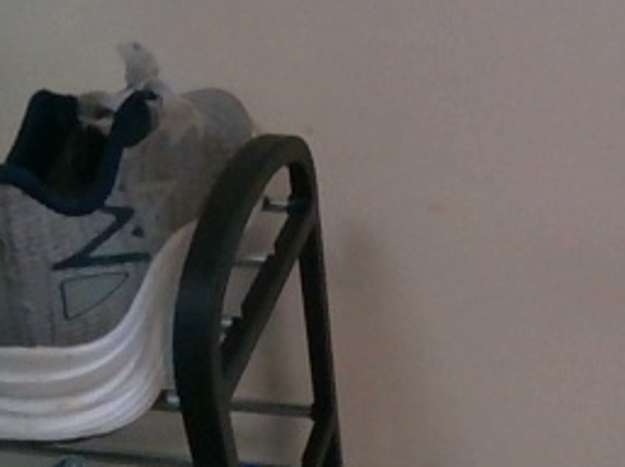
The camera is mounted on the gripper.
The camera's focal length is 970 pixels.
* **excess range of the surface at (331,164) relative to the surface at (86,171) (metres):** 0.17
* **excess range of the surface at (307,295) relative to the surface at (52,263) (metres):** 0.22
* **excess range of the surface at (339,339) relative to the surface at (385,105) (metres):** 0.09
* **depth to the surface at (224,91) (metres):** 0.57
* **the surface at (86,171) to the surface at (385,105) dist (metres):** 0.20
